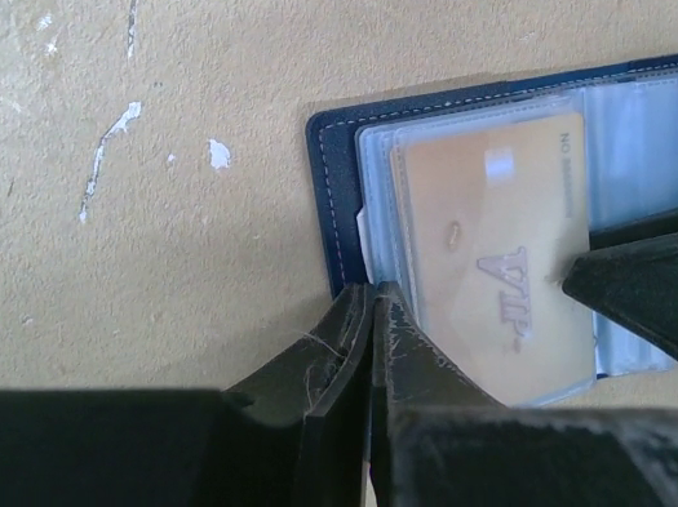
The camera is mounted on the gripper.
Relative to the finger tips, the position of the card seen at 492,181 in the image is higher.
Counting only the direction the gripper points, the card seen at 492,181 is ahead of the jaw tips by 2.8 cm.
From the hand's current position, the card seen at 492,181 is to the right.
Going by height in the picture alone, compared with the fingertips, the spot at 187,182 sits higher.
